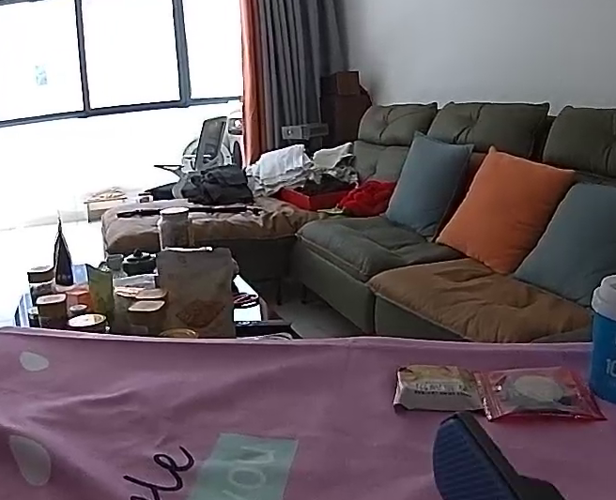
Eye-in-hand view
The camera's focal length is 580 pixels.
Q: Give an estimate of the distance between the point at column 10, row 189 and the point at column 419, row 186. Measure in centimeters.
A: Roughly 371.9cm in a straight line.
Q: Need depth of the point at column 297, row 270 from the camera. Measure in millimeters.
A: Estimated at 2554mm.
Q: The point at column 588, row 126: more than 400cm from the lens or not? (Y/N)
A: N.
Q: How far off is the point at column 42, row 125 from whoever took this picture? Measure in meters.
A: 4.575m, roughly.
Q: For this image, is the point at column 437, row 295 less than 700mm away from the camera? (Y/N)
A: N.
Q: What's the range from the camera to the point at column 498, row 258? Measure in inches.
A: Looks like 70.6in.
